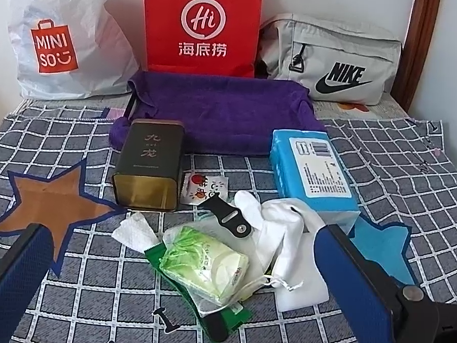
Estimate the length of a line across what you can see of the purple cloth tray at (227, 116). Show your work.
Actual size ≈ 34.0 cm
Opposite edges: (130, 110), (316, 119)
Size in the image = √((316 - 130)² + (119 - 110)²) = 186 px
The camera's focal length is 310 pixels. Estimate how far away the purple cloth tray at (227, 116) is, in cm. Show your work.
Depth = focal length × actual size / size in the image = 310 × 34.0 / 186 = 56.7 cm
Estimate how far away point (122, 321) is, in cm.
27.0
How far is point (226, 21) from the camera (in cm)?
57.4
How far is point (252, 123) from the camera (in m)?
0.554
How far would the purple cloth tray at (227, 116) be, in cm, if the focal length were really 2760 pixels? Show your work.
Depth = focal length × actual size / size in the image = 2760 × 34.0 / 186 = 504.5 cm
